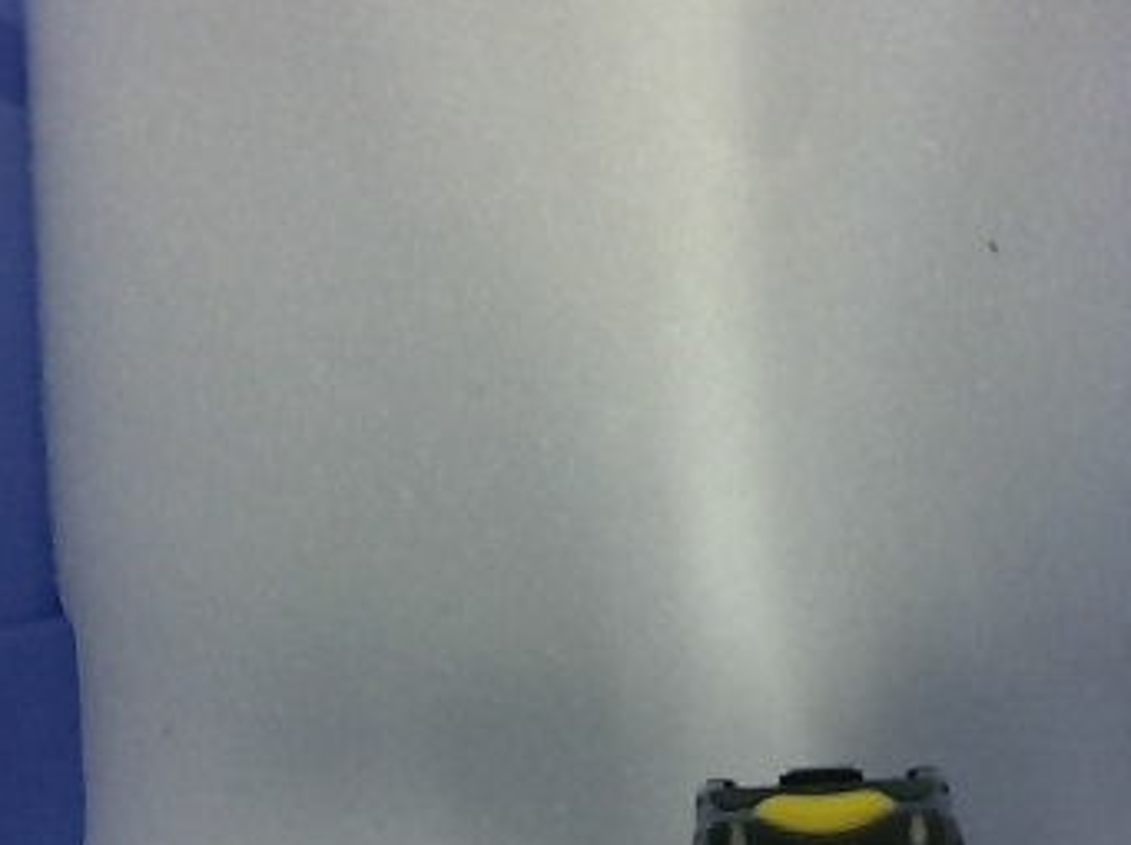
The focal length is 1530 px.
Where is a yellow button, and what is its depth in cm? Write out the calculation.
Position in the image: (797, 813)
Edges: (757, 816), (890, 809)
Span in the image = √((890 - 757)² + (816 - 809)²) = 133 px
True span ≈ 1.3 cm
Depth = focal length · true span / span in the image = 1530 · 1.3 / 133 = 15.0 cm
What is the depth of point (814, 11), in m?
0.217
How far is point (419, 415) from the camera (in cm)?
21.9
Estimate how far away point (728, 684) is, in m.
0.217
